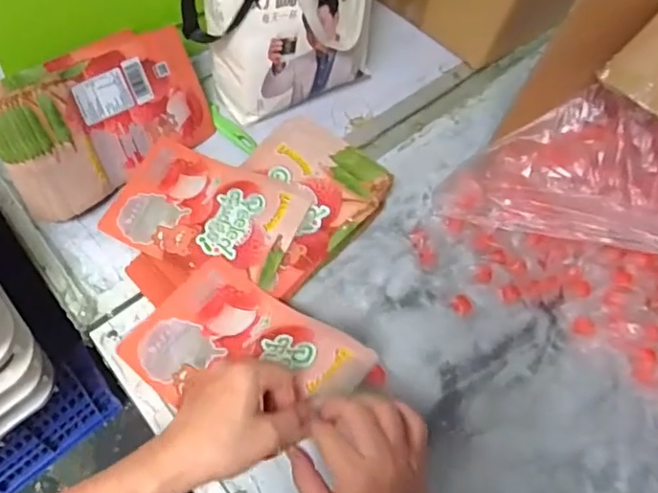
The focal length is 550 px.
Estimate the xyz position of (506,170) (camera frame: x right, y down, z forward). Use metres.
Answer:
(0.206, -0.094, 0.727)

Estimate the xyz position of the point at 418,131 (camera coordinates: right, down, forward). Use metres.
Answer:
(0.120, -0.166, 0.826)

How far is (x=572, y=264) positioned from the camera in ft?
2.338

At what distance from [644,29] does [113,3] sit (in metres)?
0.563

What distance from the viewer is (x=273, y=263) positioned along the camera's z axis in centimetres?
63.2

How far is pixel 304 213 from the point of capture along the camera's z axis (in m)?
0.662

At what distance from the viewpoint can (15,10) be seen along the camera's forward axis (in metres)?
0.539

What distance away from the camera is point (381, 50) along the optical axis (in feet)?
2.952

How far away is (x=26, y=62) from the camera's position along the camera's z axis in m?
0.583

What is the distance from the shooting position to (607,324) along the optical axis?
693 millimetres

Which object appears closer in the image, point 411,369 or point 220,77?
point 411,369

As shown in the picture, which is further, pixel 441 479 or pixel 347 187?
pixel 347 187

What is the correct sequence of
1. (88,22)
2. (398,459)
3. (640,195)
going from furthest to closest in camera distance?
(640,195) → (88,22) → (398,459)

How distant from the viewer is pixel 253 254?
627mm

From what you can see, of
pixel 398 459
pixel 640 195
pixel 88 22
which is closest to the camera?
pixel 398 459

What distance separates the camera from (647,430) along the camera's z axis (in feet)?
2.158

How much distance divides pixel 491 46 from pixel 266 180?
42.1 centimetres

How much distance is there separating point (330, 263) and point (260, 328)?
0.147 metres

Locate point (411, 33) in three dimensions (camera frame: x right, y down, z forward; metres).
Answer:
(0.126, -0.345, 0.925)

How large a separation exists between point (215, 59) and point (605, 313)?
56.1 centimetres

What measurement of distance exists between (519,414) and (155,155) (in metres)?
0.509

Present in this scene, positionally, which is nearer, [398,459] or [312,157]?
[398,459]

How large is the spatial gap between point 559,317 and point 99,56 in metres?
0.621
